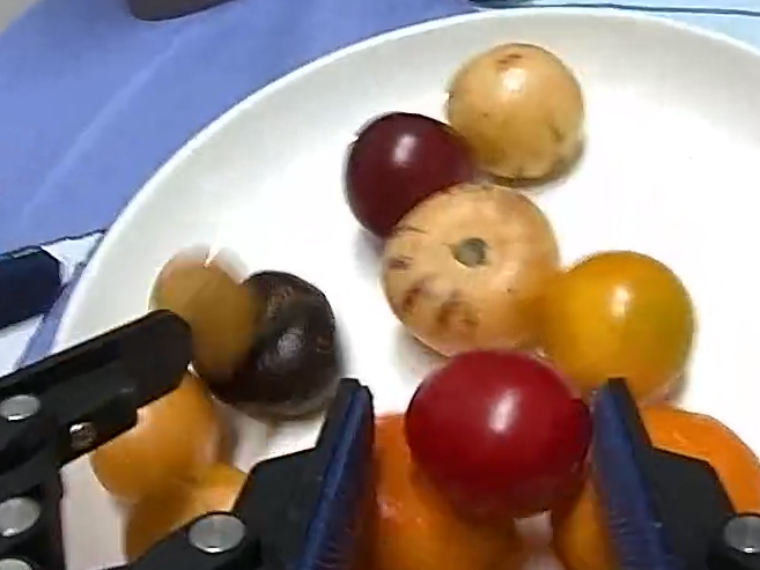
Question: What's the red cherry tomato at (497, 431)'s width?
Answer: About 0.029 meters across.

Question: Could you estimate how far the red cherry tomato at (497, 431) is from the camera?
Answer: Somewhere near 0.112 meters.

